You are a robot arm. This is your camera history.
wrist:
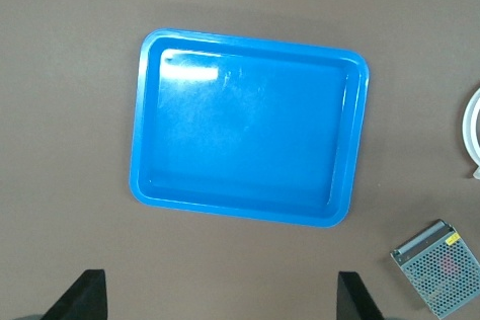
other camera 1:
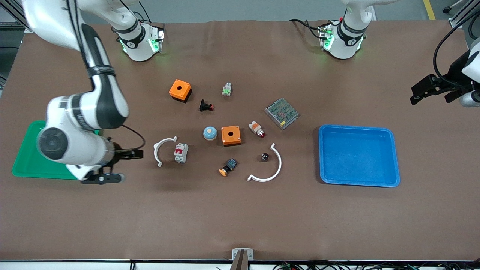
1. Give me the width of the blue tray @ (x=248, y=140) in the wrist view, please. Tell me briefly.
Approximately 33.4 centimeters.
